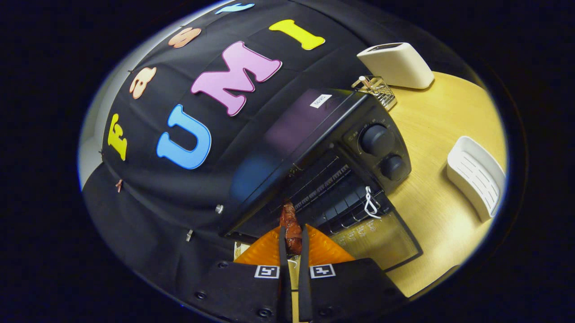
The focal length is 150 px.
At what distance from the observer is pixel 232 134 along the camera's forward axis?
60.2 cm

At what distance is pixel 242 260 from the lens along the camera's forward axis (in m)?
0.072

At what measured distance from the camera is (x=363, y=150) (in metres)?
0.144

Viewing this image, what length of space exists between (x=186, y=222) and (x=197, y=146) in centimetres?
58.3

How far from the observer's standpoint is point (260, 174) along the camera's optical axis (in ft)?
0.655

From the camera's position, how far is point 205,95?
489mm

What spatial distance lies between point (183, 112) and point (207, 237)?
2.766 feet

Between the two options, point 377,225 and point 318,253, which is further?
point 377,225

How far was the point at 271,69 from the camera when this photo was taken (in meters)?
0.488

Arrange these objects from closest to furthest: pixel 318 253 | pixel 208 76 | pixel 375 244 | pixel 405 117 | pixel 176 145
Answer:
pixel 318 253 → pixel 375 244 → pixel 405 117 → pixel 208 76 → pixel 176 145

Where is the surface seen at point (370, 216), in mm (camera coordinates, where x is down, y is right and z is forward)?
(97, 135, 213)

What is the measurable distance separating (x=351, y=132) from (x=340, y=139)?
0.048ft

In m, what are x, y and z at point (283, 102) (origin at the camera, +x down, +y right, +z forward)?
(-0.317, -0.037, 0.568)

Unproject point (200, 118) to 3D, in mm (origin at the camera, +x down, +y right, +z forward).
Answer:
(-255, -412, 533)

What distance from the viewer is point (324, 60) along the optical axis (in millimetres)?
488

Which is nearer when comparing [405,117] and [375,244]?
[375,244]

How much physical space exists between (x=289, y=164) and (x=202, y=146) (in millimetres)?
621

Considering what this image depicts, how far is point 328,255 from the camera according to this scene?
0.079 m

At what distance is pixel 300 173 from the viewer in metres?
0.151

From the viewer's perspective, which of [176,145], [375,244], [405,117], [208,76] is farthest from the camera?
[176,145]

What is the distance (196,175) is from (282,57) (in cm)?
76.5

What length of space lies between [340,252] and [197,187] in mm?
794
